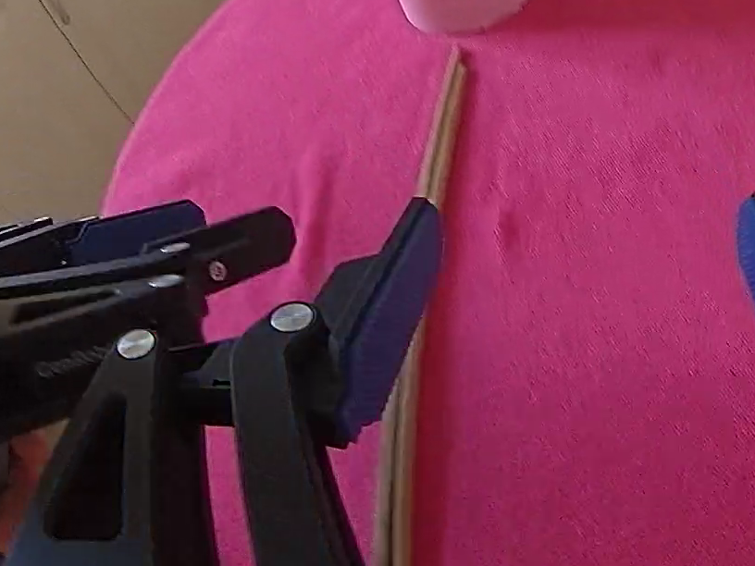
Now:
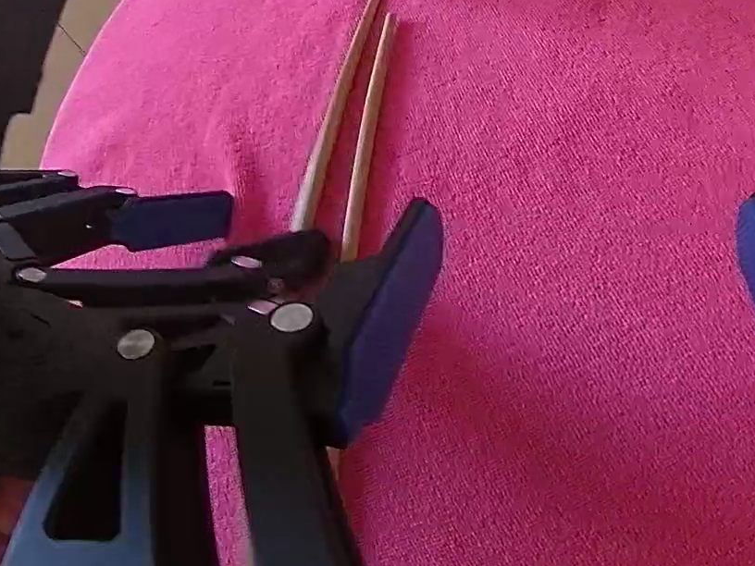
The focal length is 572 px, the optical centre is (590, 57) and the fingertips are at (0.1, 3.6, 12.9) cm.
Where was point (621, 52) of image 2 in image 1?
[679, 94]
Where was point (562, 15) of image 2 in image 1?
[628, 65]
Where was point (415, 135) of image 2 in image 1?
[511, 161]
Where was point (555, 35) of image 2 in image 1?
[624, 82]
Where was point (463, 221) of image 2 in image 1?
[558, 226]
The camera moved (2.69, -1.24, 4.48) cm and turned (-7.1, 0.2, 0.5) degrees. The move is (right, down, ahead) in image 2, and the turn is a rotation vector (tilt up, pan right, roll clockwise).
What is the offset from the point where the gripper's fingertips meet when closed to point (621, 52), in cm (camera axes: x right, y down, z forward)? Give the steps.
Match in image 1: (679, 94)
Lens distortion: small
With the camera's turn undone = (679, 94) rotated by (7.1, -0.2, -0.5) degrees = (677, 22)
Disparity in x = 677 − 621 = 56 px
Pixels from centre = 677 − 590 = 87 px
Depth = (focal length × move right − pixels from centre × move ahead) / disparity = (572 × 2.69 − 87 × 4.48) / 56 = (1538.68 − 389.76) / 56 = 1148.92 / 56 = 20.5 cm
Right of the camera = (x − centre x) × depth / focal length = (621 − 590) × 20.5 / 572 = 1.1 cm
Down from the camera = (y − centre y) × depth / focal length = (52 − 57) × 20.5 / 572 = -0.2 cm
Offset = (right, down, depth) − fingertips = (1.1, -0.2, 20.5) − (0.1, 3.6, 12.9) = (1.0, -3.8, 7.6) cm
If I closed now, would that point be between the fingertips? no
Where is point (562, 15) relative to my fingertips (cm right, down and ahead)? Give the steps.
Match in image 1: (628, 65)
Lens distortion: small
With the camera's turn undone = (628, 65) rotated by (7.1, -0.2, -0.5) degrees = (626, -6)
Disparity in x = 626 − 562 = 64 px
Pixels from centre = 626 − 590 = 36 px
Depth = (focal length × move right − pixels from centre × move ahead) / disparity = (572 × 2.69 − 36 × 4.48) / 64 = (1538.68 − 161.28) / 64 = 1377.4 / 64 = 21.5 cm
Right of the camera = (x − centre x) × depth / focal length = (562 − 590) × 21.5 / 572 = -1.1 cm
Down from the camera = (y − centre y) × depth / focal length = (15 − 57) × 21.5 / 572 = -1.6 cm
Offset = (right, down, depth) − fingertips = (-1.1, -1.6, 21.5) − (0.1, 3.6, 12.9) = (-1.2, -5.2, 8.6) cm
If I closed now, would that point be between the fingertips? no
